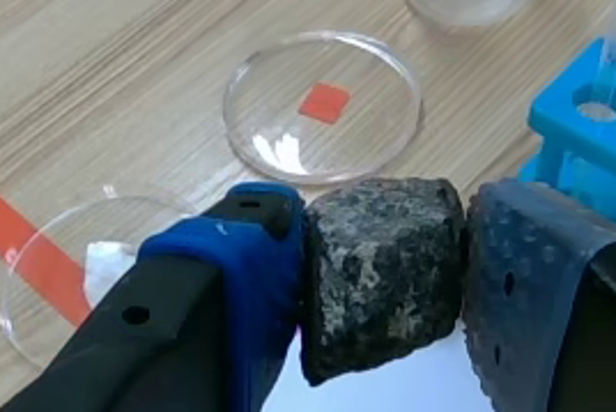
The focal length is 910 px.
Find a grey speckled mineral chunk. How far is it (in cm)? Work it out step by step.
Pixel: (385, 238)
Edges: (382, 180), (382, 362)
Size in the image = 362 − 180 = 182 px
True size ≈ 2.9 cm
Distance = focal length × true size / size in the image = 910 × 2.9 / 182 = 14.5 cm
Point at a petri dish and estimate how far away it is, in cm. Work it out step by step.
Pixel: (325, 107)
Edges: (224, 108), (421, 108)
Size in the image = 421 − 224 = 197 px
True size ≈ 9.3 cm
Distance = focal length × true size / size in the image = 910 × 9.3 / 197 = 43.0 cm
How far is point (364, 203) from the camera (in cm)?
14.3
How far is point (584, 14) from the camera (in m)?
0.450
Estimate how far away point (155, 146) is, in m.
0.417
